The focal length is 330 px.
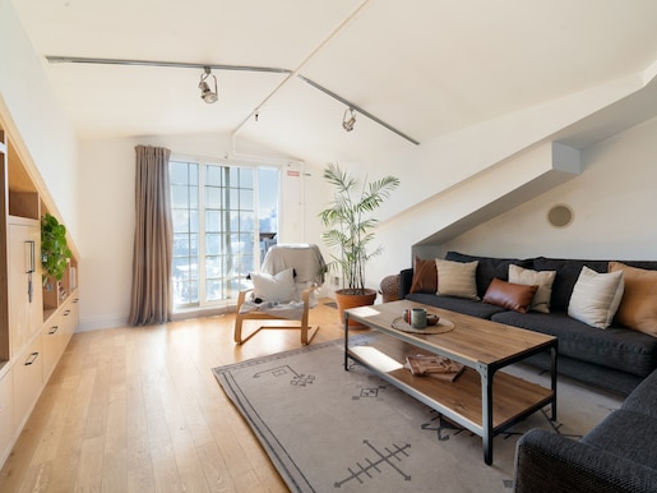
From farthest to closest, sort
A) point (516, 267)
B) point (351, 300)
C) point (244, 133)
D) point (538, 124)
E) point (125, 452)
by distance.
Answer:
point (244, 133), point (351, 300), point (516, 267), point (538, 124), point (125, 452)

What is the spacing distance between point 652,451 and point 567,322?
1.50 m

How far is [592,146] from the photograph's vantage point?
286cm

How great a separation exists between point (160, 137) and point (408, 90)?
309 centimetres

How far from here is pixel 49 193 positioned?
8.23ft

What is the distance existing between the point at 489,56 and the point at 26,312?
126 inches

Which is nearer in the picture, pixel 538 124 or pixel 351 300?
pixel 538 124

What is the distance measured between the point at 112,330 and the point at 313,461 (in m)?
3.22

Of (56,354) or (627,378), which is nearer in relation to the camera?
(627,378)

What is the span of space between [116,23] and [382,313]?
2400 mm

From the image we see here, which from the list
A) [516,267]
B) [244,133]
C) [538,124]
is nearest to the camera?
[538,124]

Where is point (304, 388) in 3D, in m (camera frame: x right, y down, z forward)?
(-0.15, 0.97, 2.25)

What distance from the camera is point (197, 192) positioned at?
4467 millimetres

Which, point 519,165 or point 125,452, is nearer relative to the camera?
point 125,452

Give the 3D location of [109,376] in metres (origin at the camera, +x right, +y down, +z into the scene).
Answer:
(-1.62, 0.98, 2.64)

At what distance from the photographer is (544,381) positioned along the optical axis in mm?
2169

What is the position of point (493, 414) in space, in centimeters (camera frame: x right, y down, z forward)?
(82, 83, 154)

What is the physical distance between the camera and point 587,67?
1.95 metres

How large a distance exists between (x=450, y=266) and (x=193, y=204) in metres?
3.29

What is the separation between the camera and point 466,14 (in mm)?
1850

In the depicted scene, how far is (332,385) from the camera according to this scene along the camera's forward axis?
228cm

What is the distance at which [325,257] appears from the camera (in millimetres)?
5335

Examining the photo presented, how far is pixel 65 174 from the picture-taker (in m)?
3.10
